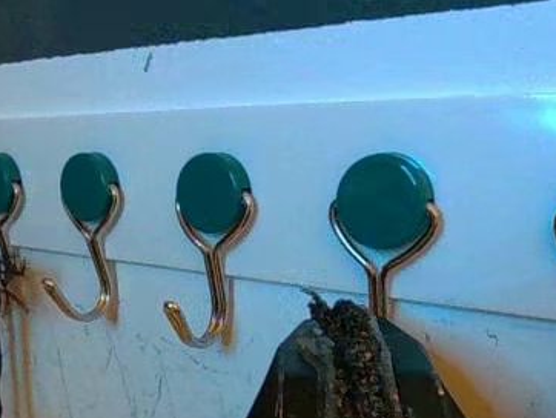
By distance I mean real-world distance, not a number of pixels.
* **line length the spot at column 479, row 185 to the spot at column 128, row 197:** 90 millimeters
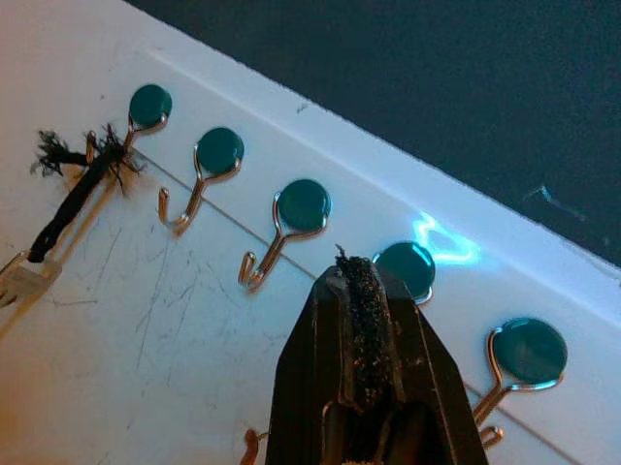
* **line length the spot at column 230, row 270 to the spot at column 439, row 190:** 80 millimeters
